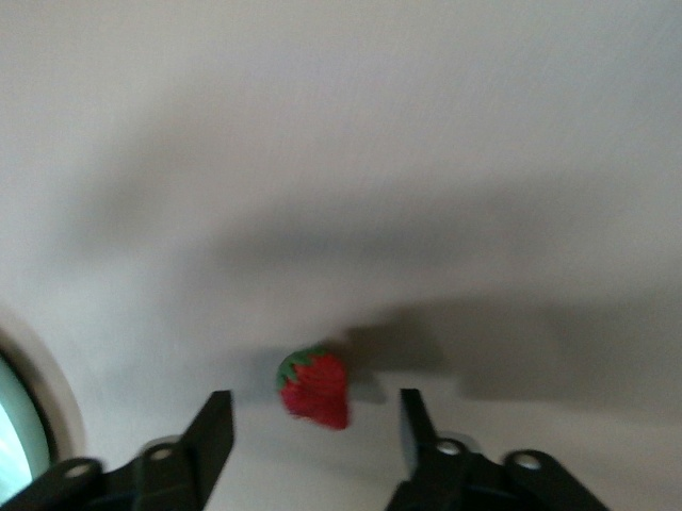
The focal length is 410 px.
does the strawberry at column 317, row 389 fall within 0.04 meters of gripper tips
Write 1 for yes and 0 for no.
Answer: 1
